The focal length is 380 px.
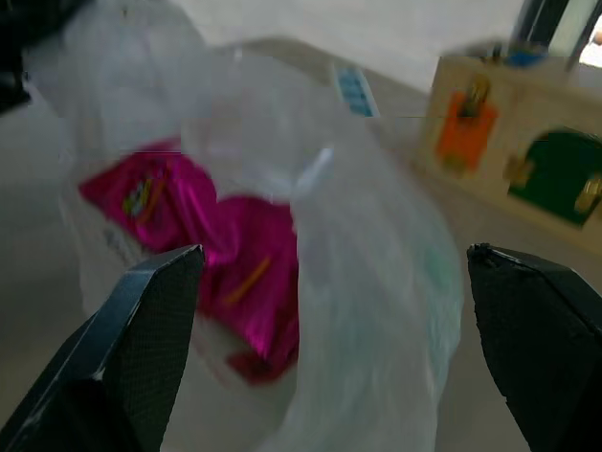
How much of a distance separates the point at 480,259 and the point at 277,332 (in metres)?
0.131

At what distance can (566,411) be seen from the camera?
0.065 metres

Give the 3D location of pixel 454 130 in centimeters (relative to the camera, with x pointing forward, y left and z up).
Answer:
(37.0, -15.0, 9.4)

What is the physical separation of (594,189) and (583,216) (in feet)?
0.085

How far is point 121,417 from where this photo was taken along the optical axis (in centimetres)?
6.1

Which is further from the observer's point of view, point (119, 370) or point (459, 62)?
point (459, 62)

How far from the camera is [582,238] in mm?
326

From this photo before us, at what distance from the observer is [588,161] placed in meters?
0.303

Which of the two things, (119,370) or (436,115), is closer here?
(119,370)

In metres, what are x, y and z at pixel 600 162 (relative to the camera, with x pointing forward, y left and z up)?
(0.297, -0.238, 0.051)

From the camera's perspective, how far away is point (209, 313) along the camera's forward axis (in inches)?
8.64

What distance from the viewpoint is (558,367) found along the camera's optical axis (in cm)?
6.7

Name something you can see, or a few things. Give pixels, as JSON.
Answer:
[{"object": "bag", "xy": [285, 187]}]

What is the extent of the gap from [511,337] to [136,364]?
0.075m

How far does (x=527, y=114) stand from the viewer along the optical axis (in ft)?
1.059

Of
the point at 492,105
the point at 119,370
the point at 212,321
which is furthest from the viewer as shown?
the point at 492,105

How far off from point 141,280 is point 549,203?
1.198ft

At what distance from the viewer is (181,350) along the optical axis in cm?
8.5
